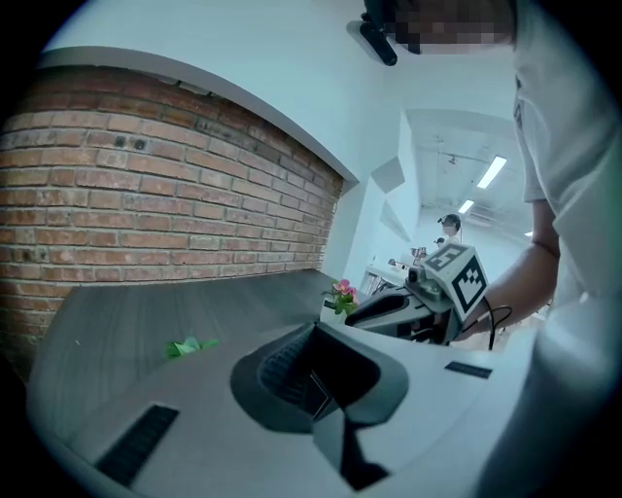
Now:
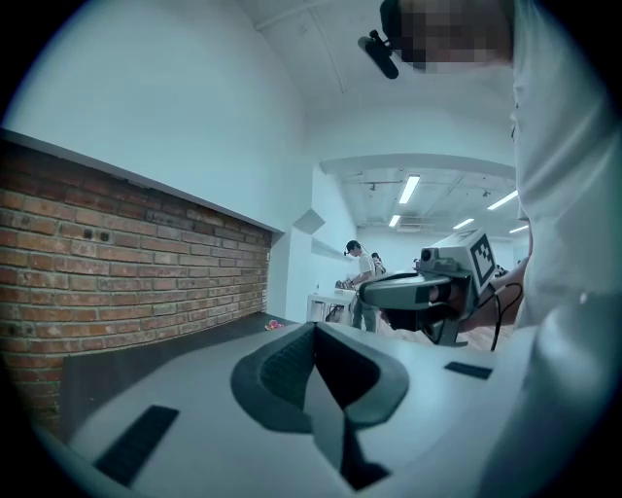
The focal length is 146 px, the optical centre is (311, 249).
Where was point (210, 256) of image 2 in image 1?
[271, 188]
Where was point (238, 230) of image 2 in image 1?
[307, 165]
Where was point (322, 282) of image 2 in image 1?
[378, 255]
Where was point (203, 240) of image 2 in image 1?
[265, 167]
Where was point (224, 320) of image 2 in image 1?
[274, 269]
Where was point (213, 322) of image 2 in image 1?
[261, 269]
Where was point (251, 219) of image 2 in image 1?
[327, 151]
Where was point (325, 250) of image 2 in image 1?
[389, 220]
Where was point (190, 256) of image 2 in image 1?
[246, 182]
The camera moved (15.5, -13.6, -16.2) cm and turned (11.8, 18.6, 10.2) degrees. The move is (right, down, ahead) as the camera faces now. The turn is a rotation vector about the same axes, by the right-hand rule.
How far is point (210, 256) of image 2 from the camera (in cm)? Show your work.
Same point in image 1: (271, 188)
Lens distortion: too large to triangulate
Depth by eye ~ 72.5 cm
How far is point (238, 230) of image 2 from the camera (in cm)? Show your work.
Same point in image 1: (307, 165)
Lens distortion: too large to triangulate
Depth by eye ~ 90.5 cm
